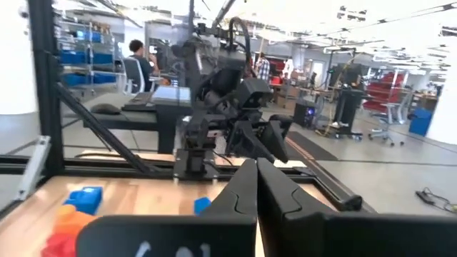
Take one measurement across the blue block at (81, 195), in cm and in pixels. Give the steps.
Actual size ~ 6.5 cm
Opposite edges: (72, 191), (99, 203)
Size in the image = sqrt((99 - 72)**2 + (203 - 191)**2) = 30 px
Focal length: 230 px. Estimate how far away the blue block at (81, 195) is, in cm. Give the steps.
Depth = focal length * actual size / size in the image = 230 * 6.5 / 30 = 49.8 cm
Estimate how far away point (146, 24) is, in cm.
446.4
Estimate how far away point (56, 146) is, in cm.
57.7
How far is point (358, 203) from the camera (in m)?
0.59
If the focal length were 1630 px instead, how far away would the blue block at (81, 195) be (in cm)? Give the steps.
Depth = focal length * actual size / size in the image = 1630 * 6.5 / 30 = 353.2 cm
